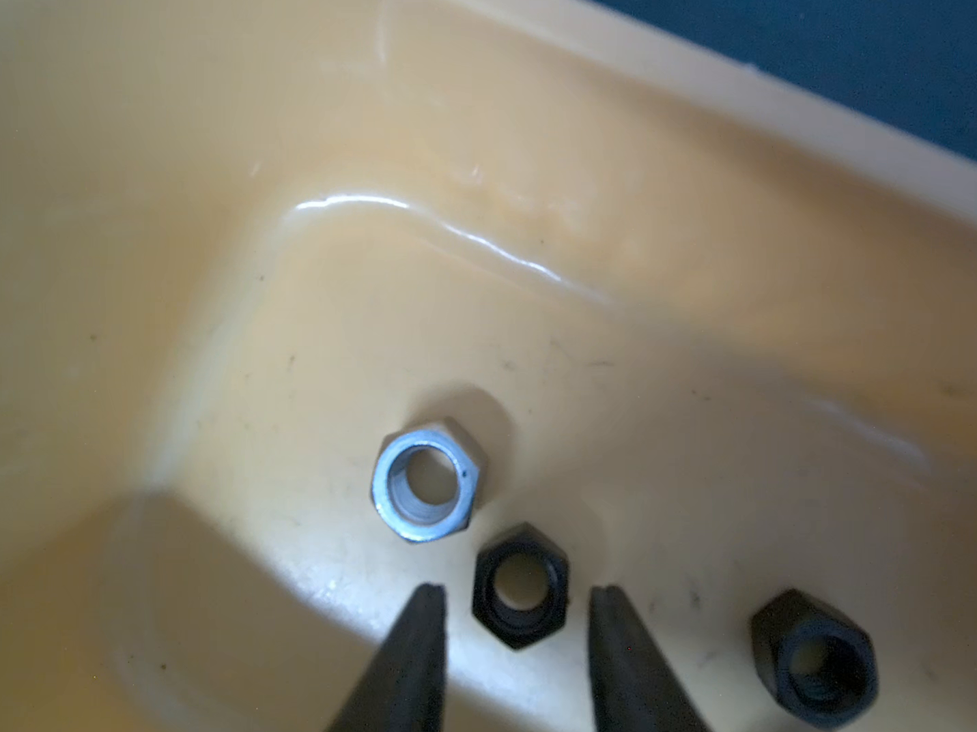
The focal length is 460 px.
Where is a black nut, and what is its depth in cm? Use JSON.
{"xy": [814, 656], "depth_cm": 10.2}
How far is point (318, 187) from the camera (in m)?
0.112
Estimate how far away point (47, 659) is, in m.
0.096
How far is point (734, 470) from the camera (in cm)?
11.0
